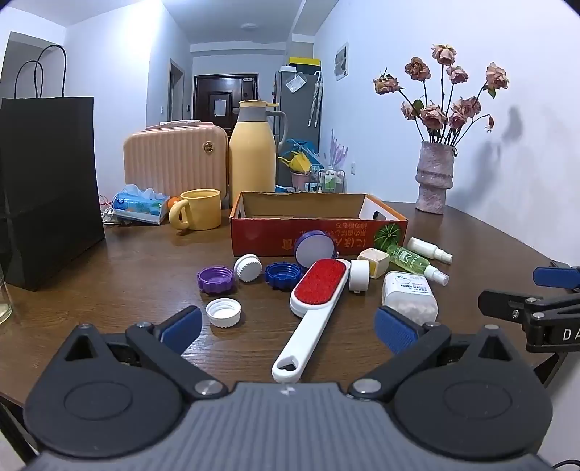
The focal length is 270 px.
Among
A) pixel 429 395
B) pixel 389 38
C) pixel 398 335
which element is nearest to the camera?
pixel 429 395

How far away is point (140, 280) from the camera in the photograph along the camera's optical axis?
0.379 m

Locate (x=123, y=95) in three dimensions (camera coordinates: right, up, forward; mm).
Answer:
(-1800, 1596, 2229)

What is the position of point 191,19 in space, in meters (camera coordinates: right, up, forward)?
(-1.369, 3.118, 2.662)

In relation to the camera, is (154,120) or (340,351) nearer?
(340,351)

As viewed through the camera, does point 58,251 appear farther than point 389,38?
No

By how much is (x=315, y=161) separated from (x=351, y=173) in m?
0.638

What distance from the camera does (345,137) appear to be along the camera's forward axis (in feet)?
7.526

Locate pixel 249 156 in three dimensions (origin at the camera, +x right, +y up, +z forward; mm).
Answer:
(-107, 233, 715)

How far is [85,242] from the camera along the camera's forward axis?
1.495 feet

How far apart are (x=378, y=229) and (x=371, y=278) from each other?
10.8cm

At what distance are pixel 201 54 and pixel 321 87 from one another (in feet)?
8.859

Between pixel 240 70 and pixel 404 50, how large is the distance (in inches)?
154.14

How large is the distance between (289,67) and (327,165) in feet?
4.502

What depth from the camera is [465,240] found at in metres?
0.607

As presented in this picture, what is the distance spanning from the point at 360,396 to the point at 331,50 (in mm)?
3248

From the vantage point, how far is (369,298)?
1.196ft

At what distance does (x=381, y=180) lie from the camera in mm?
1684

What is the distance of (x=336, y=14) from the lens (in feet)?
6.984

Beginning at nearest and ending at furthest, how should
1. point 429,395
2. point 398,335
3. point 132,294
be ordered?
1. point 429,395
2. point 398,335
3. point 132,294

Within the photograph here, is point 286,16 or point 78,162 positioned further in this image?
point 286,16

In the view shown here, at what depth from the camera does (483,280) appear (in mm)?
407

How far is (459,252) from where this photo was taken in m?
0.532
